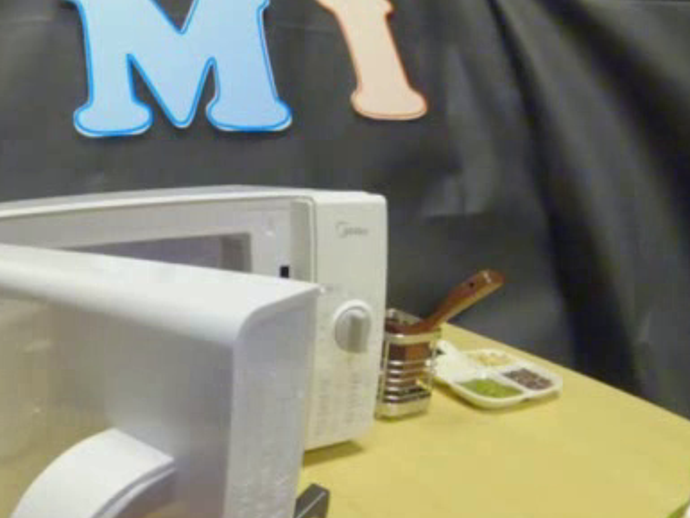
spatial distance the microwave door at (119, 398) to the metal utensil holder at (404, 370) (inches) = 21.3
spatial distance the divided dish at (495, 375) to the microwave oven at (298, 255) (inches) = 16.5
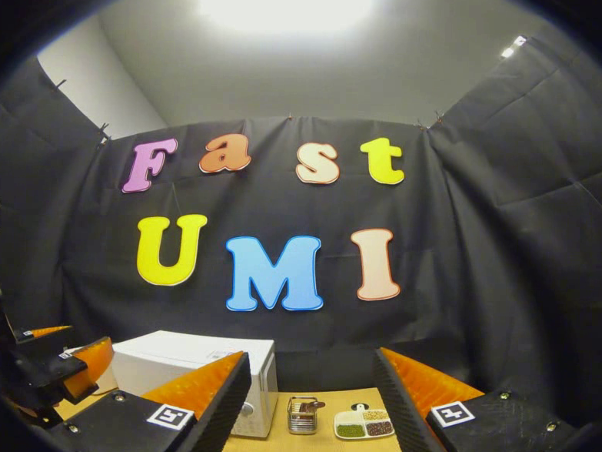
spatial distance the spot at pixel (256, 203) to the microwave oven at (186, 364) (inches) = 27.5
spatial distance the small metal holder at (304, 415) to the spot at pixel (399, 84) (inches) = 109.4
